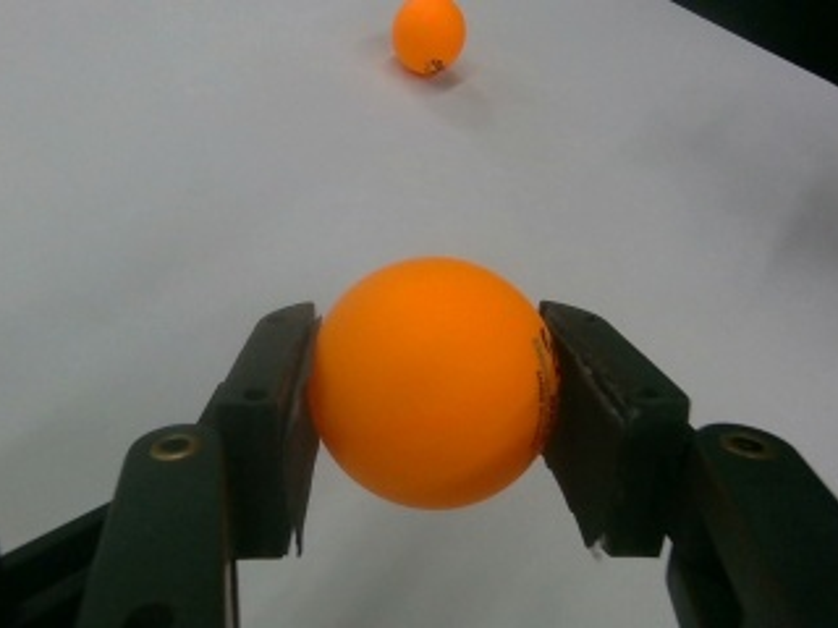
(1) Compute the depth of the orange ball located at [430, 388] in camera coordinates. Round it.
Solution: It's about 7 centimetres away.
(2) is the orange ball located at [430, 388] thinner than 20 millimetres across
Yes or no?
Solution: No.
